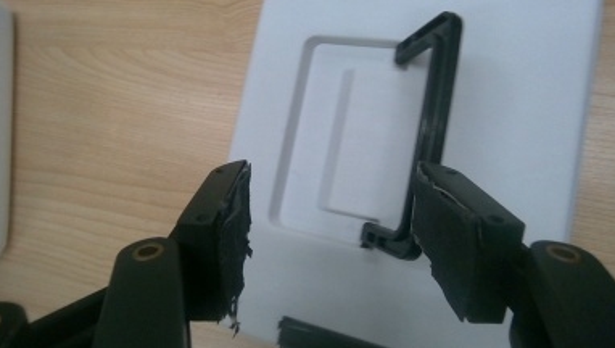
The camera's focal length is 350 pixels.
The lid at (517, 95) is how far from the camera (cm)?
16.9 cm

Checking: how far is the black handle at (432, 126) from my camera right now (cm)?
14.3 cm

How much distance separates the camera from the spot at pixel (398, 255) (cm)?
15.7 cm

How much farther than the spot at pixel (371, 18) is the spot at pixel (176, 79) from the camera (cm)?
6.0 cm

